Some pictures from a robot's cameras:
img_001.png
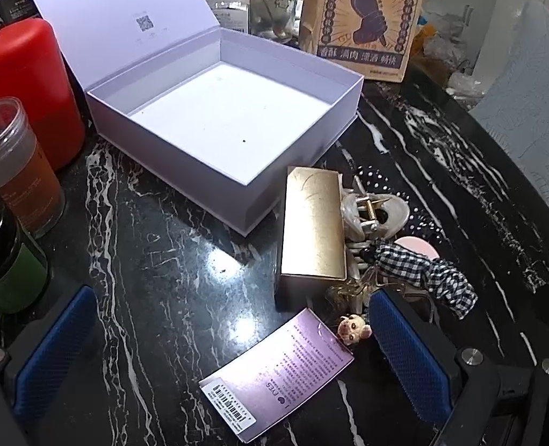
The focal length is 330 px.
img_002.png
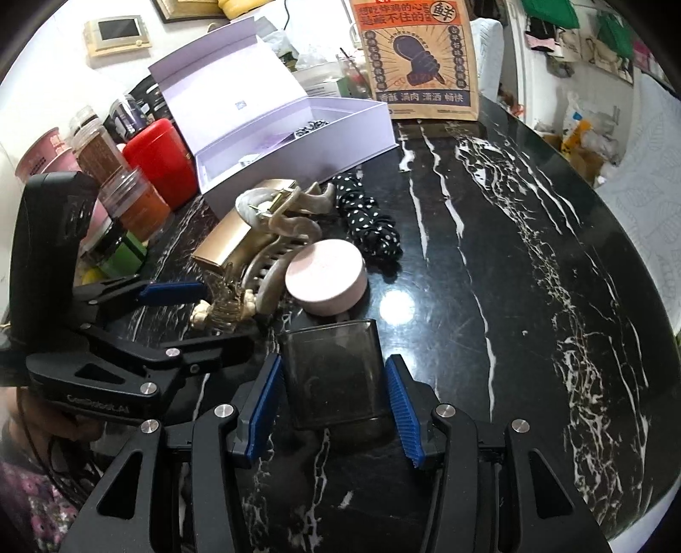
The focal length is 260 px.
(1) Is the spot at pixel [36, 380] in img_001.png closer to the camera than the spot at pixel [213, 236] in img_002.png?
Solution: yep
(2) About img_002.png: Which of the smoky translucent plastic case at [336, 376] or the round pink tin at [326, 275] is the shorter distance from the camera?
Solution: smoky translucent plastic case
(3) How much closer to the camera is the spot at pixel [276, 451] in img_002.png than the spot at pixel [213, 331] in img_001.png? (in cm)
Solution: 10.1
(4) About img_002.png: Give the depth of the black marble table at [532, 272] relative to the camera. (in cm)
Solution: 13.6
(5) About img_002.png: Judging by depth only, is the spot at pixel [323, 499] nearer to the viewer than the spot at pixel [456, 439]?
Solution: nope
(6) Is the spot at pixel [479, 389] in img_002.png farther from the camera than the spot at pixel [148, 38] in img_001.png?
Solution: nope
